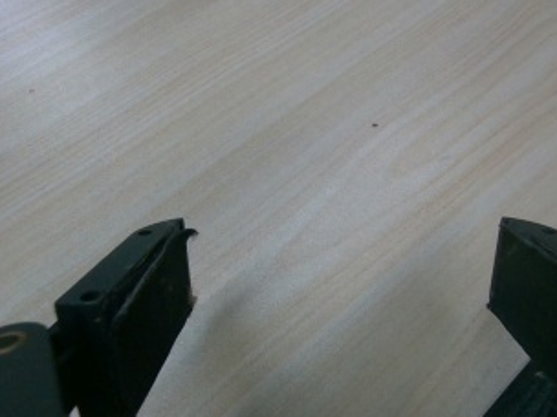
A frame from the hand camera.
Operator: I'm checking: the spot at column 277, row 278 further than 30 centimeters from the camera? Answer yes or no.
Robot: No
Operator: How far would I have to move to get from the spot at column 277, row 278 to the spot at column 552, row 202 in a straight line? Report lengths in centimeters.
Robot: 9.3 centimeters
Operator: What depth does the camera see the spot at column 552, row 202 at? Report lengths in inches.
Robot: 4.9 inches
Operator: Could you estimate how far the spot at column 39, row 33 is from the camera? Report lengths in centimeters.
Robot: 17.8 centimeters
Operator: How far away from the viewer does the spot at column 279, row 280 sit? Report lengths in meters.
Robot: 0.122 meters
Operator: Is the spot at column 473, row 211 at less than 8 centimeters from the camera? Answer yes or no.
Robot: No
